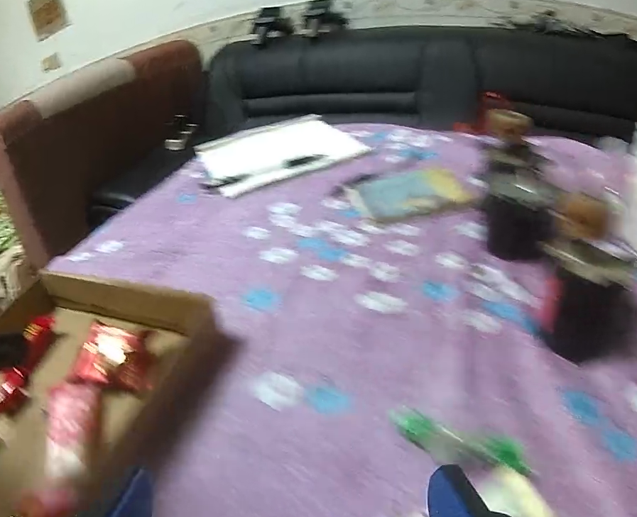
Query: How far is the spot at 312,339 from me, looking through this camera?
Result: 10.7 in
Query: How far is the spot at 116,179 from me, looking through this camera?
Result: 52.7 in
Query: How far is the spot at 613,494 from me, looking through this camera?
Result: 6.1 in
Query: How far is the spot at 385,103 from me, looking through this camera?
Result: 51.6 in
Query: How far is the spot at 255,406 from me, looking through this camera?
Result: 9.2 in
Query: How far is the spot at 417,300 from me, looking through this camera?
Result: 11.4 in
